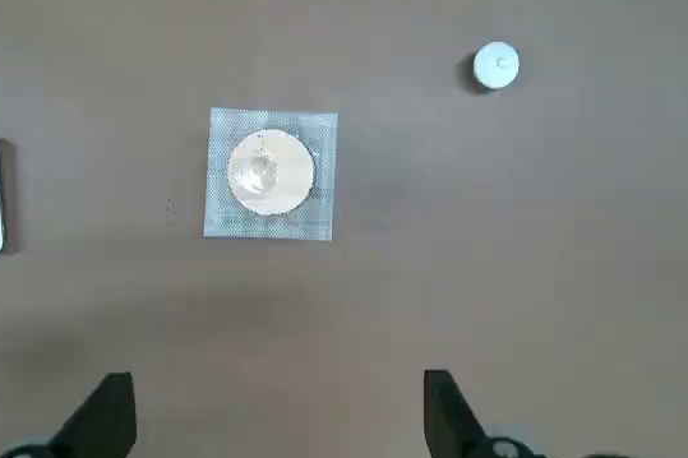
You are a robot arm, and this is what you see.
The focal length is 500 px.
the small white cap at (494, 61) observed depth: 562 mm.
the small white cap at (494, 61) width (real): 51 mm.
